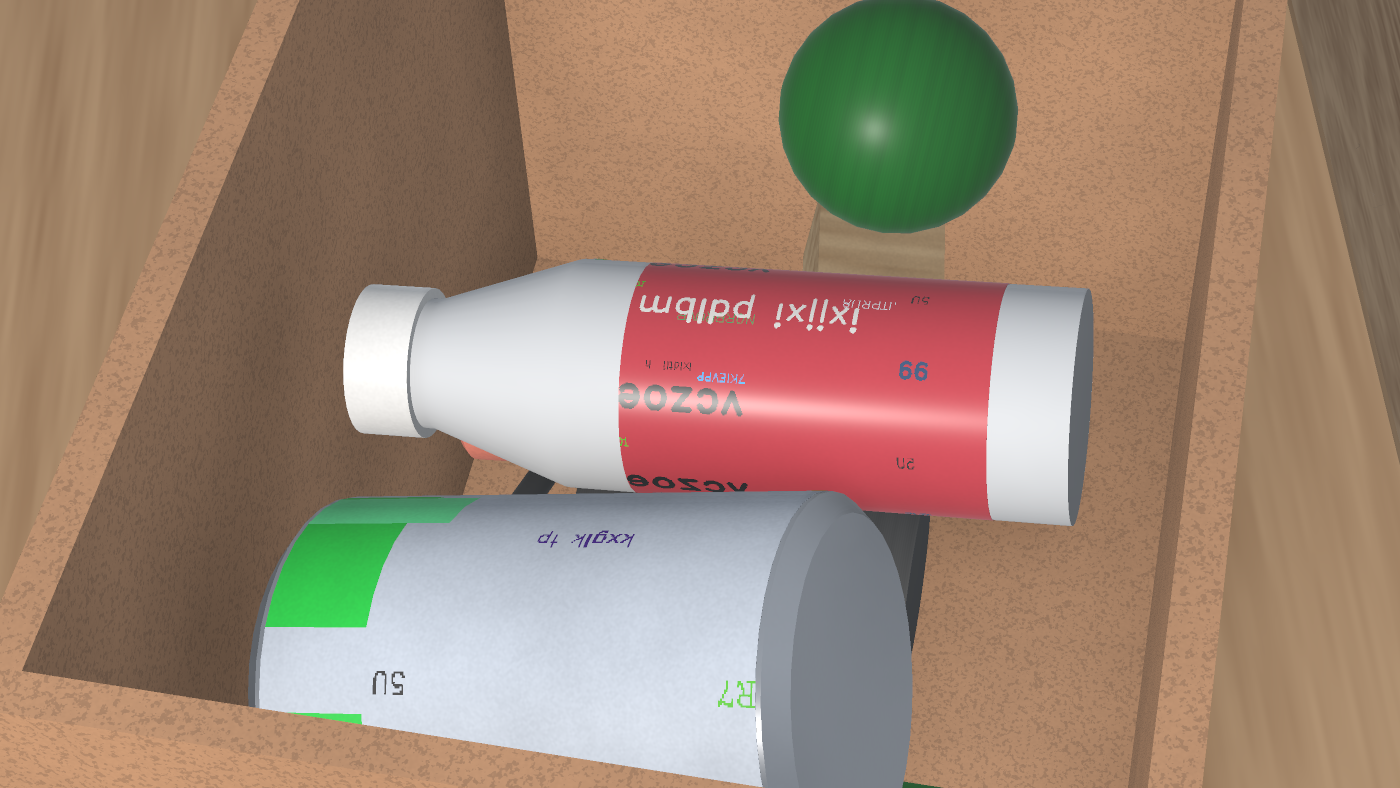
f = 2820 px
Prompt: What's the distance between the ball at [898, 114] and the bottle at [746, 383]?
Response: approximately 5 in

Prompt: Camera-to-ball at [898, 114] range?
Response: approximately 25 in

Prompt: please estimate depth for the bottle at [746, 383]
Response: approximately 21 in

